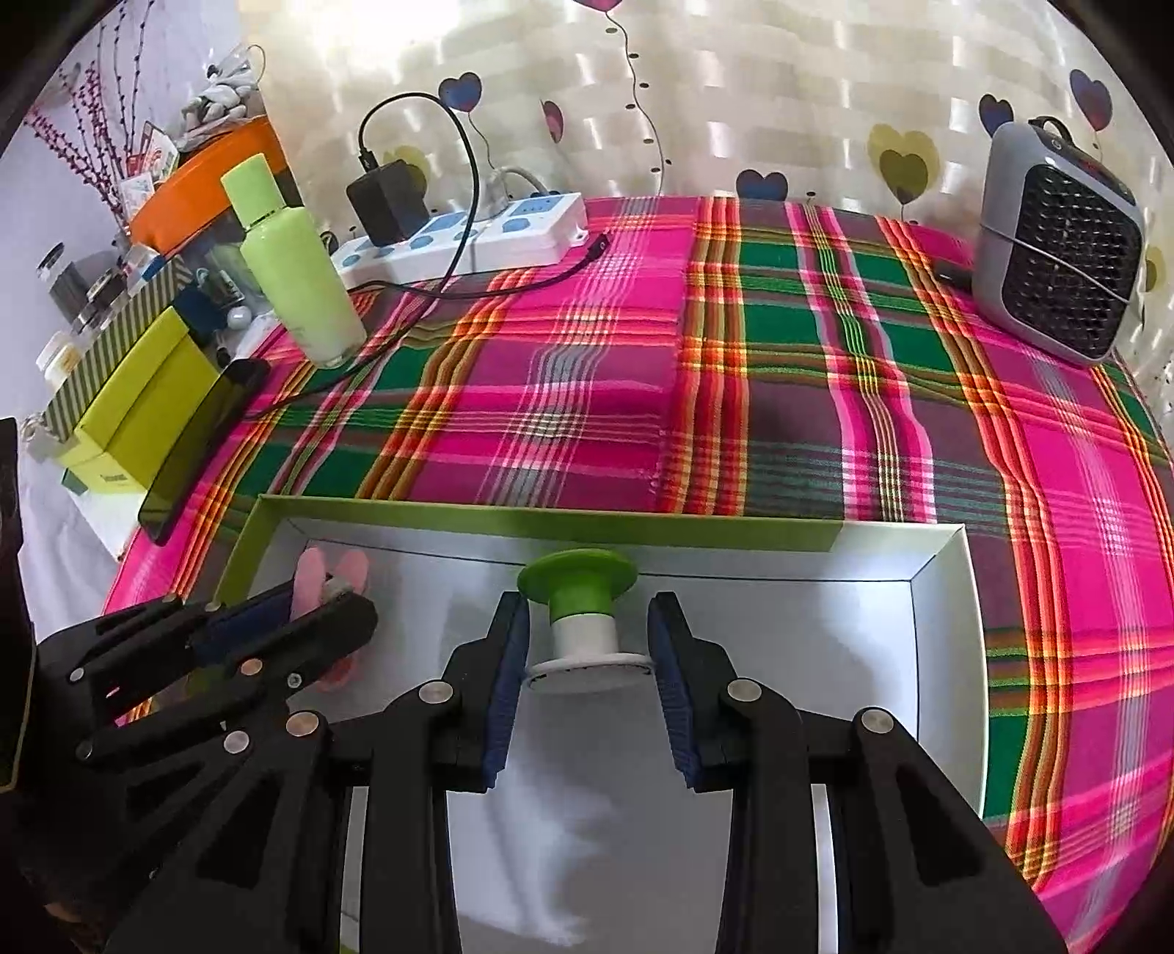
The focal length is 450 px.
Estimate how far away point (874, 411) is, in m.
0.153
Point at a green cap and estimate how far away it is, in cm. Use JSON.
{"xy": [254, 207], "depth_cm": 16.5}
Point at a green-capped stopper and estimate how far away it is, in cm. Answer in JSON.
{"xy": [572, 581], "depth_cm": 11.3}
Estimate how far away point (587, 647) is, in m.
0.102
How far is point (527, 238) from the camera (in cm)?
25.2
